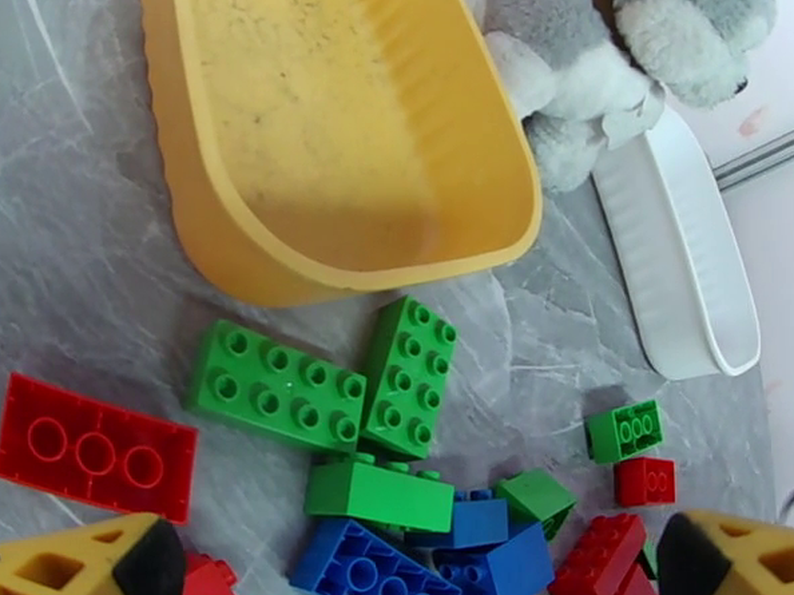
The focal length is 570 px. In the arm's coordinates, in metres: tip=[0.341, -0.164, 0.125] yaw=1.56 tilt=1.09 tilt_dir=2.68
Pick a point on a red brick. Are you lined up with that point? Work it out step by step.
Red brick: at (96, 447)
Where the gripper would land, going straight down: (211, 524)
Gap right in the image ≈ -0.046 m
Gap up in the image ≈ 0.019 m
Image right, in the arm's axes = (cos(yaw), sin(yaw)) = (cos(1.56), sin(1.56)) = (0.011, 1.000)
Image up, in the arm's axes = (-sin(yaw), cos(yaw)) = (-1.000, 0.011)
Move = gap right · image right + gap up · image up = -0.046 · (0.011, 1.000) + 0.019 · (-1.000, 0.011) = (-0.020, -0.046) m
New position = tip + move = (0.341, -0.164) + (-0.020, -0.046) = (0.321, -0.210) m
Length of the move = √((-0.020)² + (-0.046)²) = 0.050 m
Lined up (within 0.02 m)? 0.050 ≥ 0.02, so no
